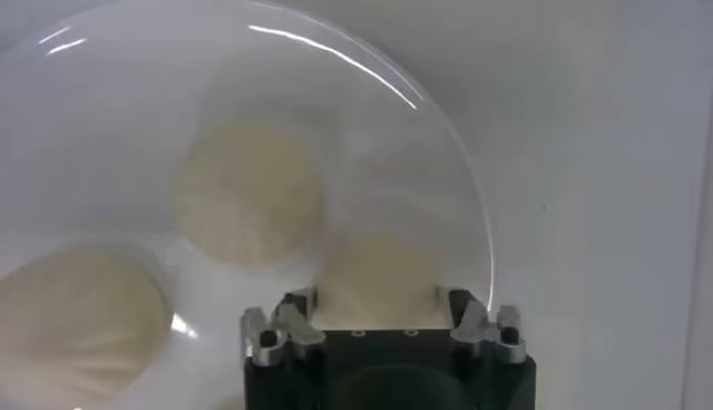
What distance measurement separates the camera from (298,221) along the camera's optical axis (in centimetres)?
22.0

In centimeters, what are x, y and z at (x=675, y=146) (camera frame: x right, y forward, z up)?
(24.5, 28.1, 5.1)

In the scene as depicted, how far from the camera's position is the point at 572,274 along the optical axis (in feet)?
0.889

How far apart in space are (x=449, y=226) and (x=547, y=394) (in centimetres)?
15.6

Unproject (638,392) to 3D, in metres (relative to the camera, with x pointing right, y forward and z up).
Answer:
(0.227, 0.294, -0.146)

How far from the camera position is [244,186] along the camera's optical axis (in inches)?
9.31

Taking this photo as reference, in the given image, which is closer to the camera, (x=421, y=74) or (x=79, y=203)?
(x=79, y=203)

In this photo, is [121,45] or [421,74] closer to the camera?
[121,45]

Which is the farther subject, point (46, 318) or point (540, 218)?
point (540, 218)

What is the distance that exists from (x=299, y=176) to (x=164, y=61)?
9.4 cm

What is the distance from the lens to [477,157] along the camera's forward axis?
24.8cm

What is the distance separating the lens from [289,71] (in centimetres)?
20.9

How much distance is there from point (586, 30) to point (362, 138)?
18.3 centimetres

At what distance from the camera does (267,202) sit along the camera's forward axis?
231 millimetres

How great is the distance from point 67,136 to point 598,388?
1.303 feet

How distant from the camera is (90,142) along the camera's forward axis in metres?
0.195

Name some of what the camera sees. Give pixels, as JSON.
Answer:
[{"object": "smooth round baozi", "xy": [377, 273]}]

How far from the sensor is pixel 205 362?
0.238 metres
